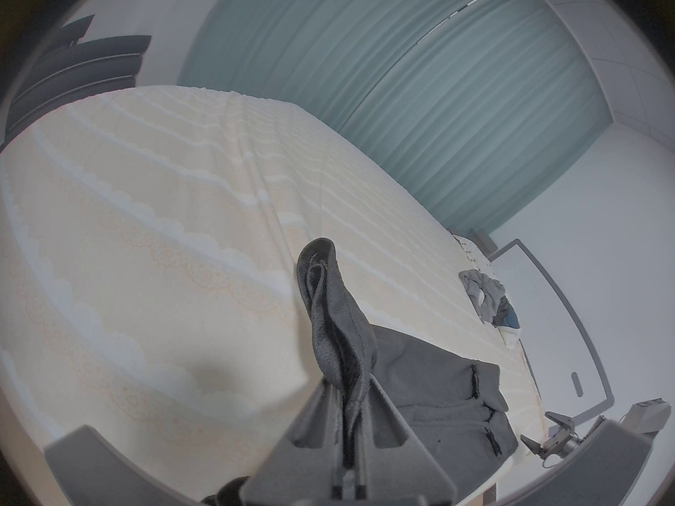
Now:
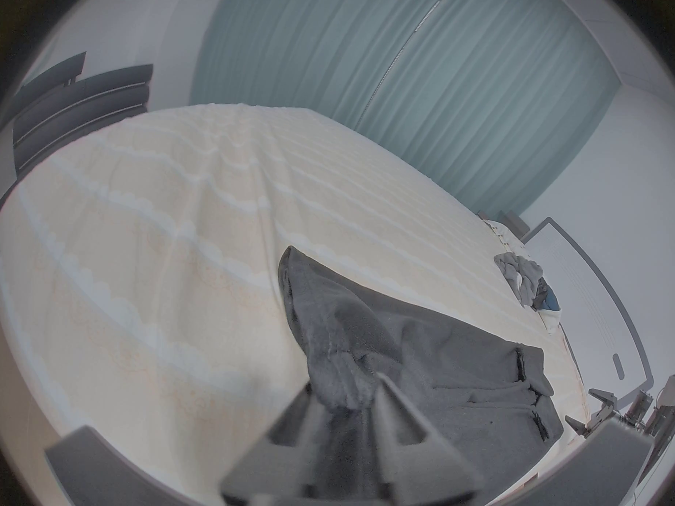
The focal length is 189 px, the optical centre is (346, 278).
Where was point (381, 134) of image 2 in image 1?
[364, 140]
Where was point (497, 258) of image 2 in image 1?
[461, 274]
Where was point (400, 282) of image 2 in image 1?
[357, 296]
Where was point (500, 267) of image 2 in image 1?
[464, 283]
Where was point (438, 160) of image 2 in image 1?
[417, 172]
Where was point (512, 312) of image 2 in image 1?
[471, 328]
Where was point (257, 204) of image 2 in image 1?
[216, 204]
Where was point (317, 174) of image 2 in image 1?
[288, 175]
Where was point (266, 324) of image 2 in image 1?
[208, 335]
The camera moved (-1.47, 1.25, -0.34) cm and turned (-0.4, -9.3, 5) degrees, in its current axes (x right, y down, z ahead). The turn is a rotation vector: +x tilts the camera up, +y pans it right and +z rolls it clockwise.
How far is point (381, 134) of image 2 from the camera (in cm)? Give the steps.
Match in image 1: (364, 140)
Lens distortion: too large to triangulate
Estimated depth ≈ 117.3 cm
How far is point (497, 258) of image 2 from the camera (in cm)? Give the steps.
Match in image 1: (461, 274)
Lens distortion: too large to triangulate
Estimated depth ≈ 59.7 cm
